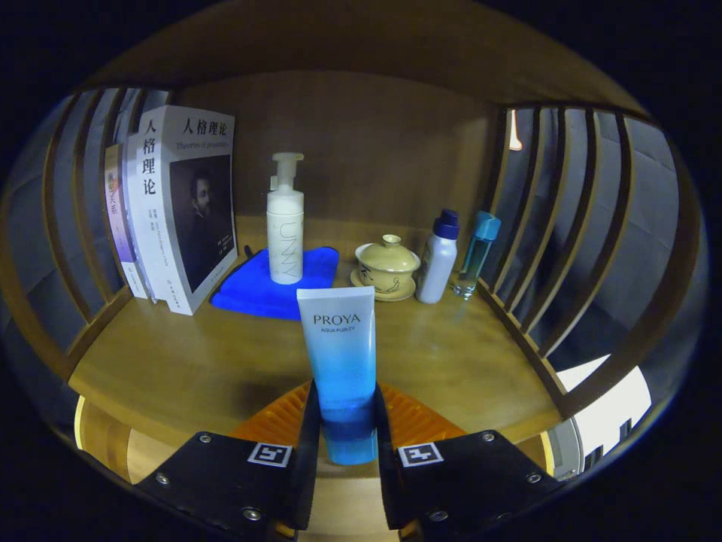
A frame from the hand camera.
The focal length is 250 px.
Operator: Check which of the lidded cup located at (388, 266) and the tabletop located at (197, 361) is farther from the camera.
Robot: the lidded cup
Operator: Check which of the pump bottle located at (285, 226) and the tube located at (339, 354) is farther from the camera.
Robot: the pump bottle
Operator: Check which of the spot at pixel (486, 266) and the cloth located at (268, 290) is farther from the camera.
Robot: the spot at pixel (486, 266)
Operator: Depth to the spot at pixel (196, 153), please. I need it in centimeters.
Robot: 18.8 centimeters
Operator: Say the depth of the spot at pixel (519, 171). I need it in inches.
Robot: 11.1 inches
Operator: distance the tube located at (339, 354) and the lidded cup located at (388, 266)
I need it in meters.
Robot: 0.181 meters
